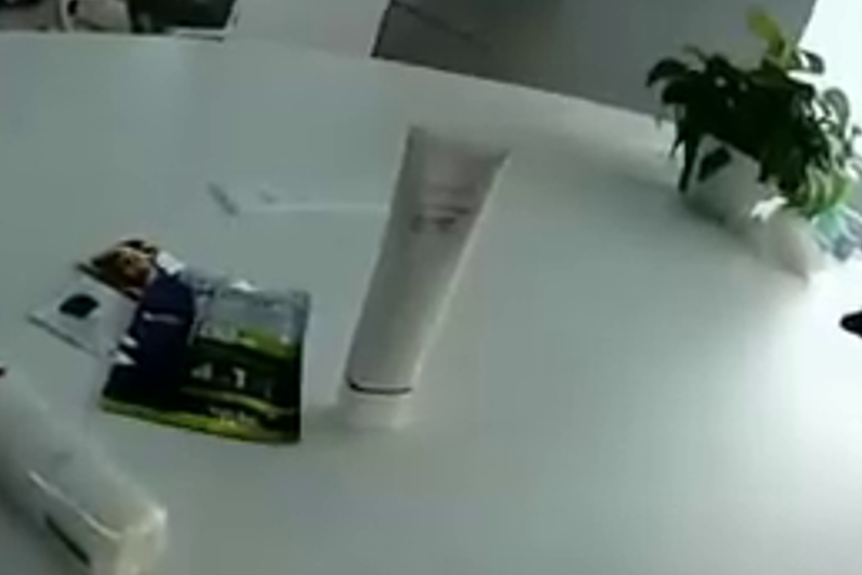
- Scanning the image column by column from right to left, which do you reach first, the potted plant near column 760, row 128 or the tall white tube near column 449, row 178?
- The potted plant
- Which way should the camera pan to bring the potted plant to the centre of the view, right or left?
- Right
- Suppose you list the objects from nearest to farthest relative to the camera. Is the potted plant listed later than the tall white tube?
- Yes
